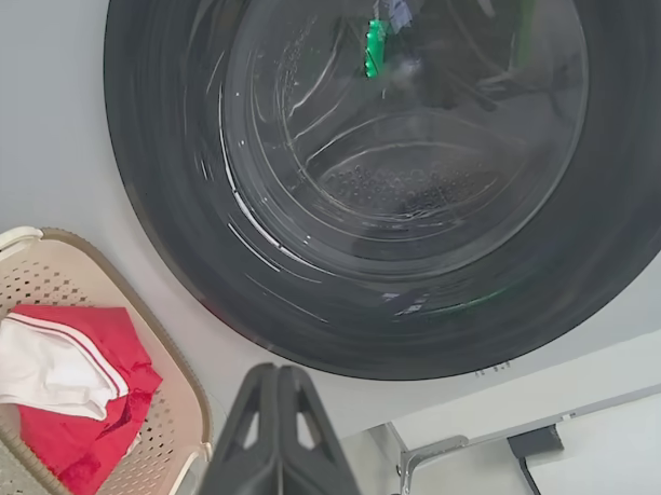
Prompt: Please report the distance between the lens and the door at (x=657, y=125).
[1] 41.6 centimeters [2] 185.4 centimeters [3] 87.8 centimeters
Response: 1

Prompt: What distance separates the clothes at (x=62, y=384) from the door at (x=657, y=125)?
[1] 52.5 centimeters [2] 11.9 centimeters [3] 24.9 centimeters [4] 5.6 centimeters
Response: 1

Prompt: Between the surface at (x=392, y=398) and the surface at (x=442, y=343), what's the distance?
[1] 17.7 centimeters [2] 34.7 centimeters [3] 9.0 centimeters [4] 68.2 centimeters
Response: 3

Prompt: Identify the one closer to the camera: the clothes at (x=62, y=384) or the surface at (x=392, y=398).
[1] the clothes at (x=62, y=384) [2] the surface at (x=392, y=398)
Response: 1

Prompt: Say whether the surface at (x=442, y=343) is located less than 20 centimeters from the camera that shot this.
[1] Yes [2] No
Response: 2

